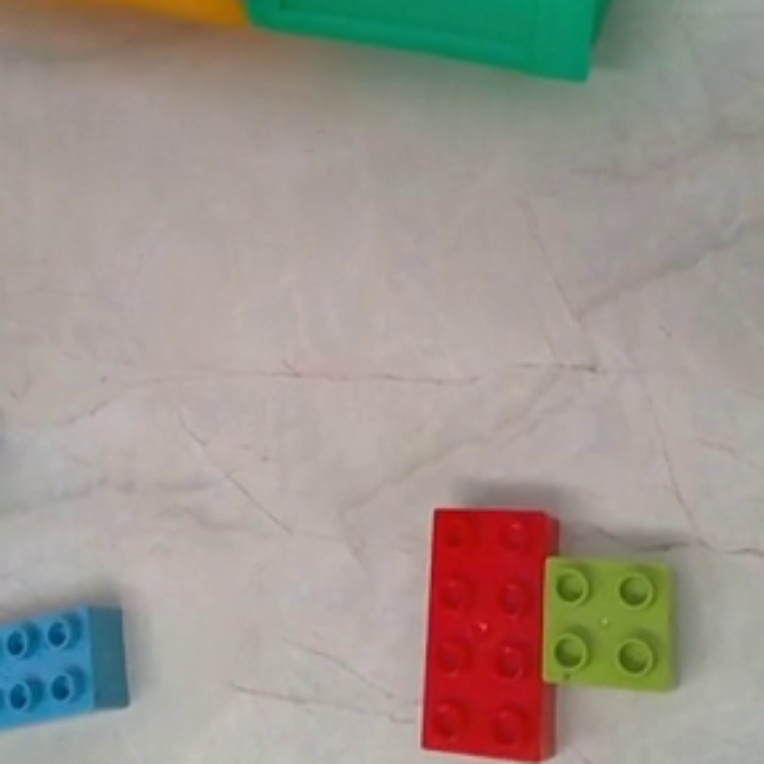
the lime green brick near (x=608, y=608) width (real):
3 cm.
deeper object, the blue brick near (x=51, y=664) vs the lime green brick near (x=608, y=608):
The blue brick.
